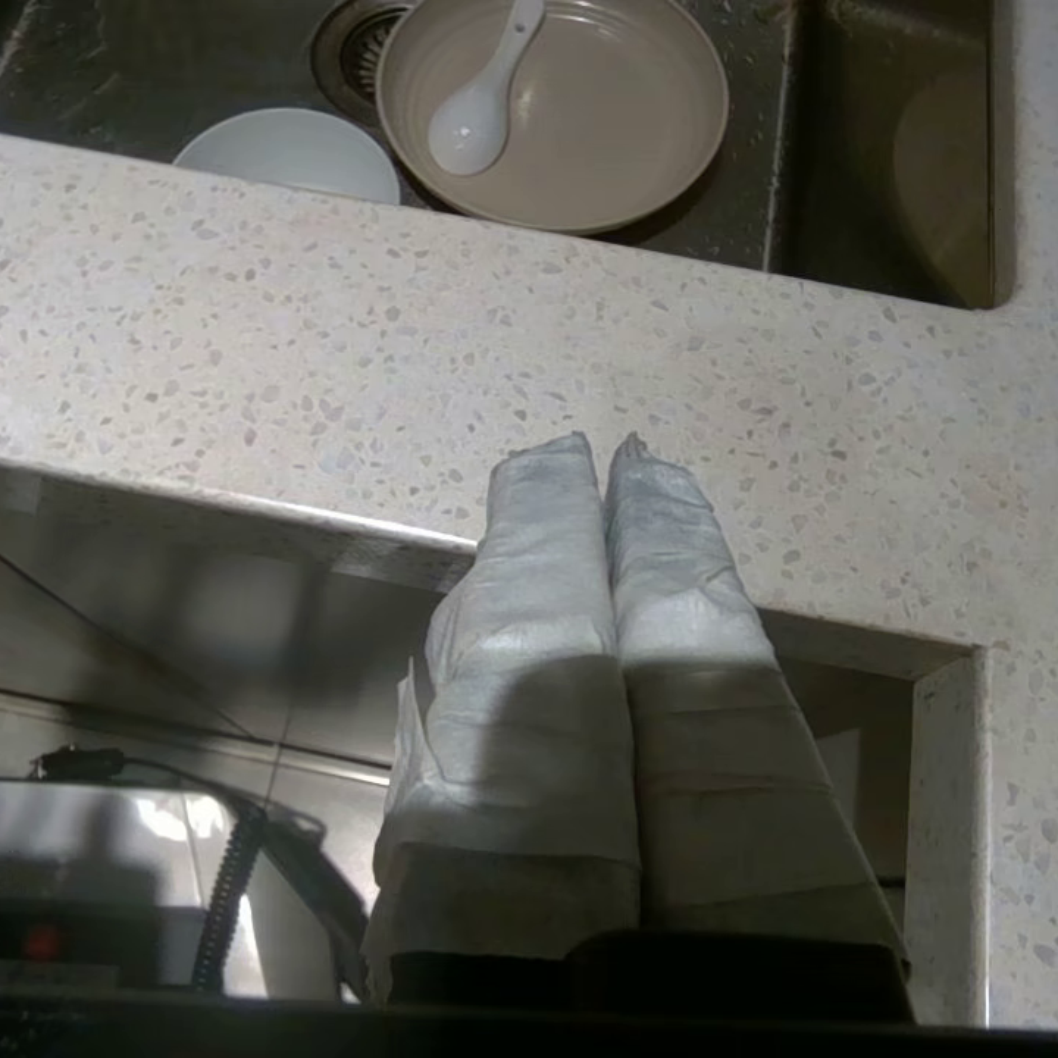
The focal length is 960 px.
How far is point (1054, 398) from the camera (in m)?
0.274
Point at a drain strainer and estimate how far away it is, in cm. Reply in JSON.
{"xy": [340, 49], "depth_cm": 59.8}
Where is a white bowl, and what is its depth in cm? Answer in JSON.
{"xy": [300, 149], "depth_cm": 52.5}
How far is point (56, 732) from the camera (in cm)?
105.2
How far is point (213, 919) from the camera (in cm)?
79.0
